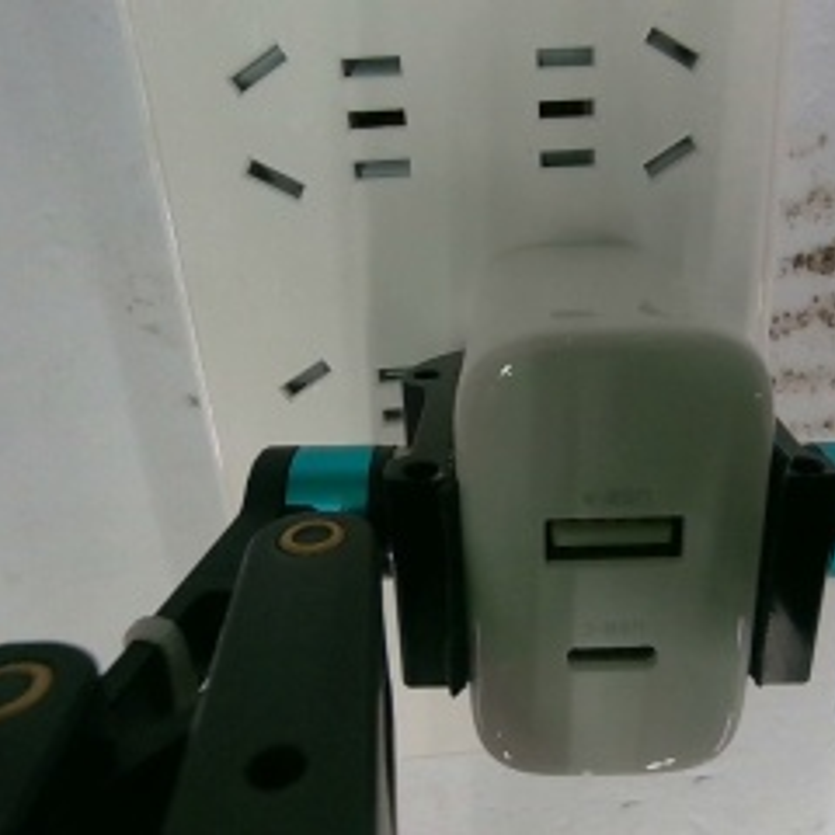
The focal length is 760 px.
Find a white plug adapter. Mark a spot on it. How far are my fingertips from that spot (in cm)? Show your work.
Where the fingertips would meet: at (566, 460), depth ≈ 11.2 cm
White plug adapter: at (614, 398), depth ≈ 7.5 cm
Forward = object depth - fingertip depth = 7.5 - 11.2 = -3.7 cm
Right of the fingertips ≈ 0.2 cm
Down from the fingertips ≈ -0.8 cm
Distance = sqrt(forward^2 + right^2 + down^2) = sqrt((-3.7)^2 + 0.2^2 + (-0.8)^2) = 3.8 cm
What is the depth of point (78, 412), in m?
0.140
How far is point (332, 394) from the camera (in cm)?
11.2
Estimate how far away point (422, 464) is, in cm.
8.3
